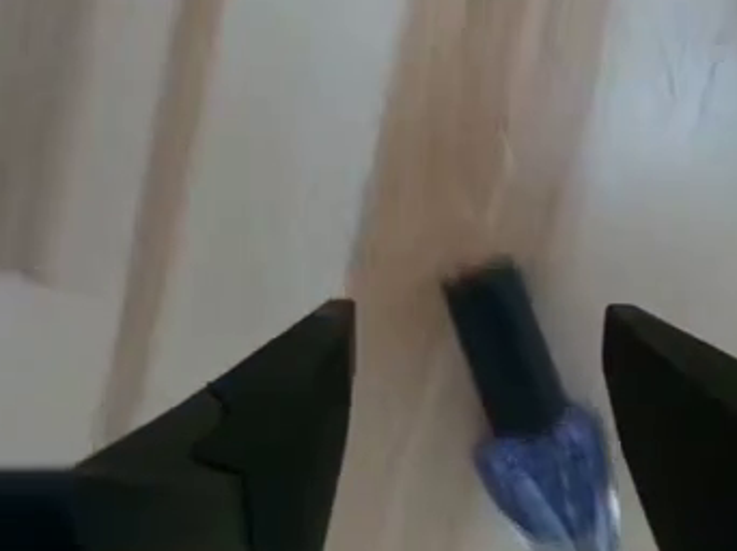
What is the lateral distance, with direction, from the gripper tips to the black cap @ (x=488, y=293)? Right by 0.3cm
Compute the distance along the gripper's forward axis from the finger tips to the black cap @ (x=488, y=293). About 1.9cm
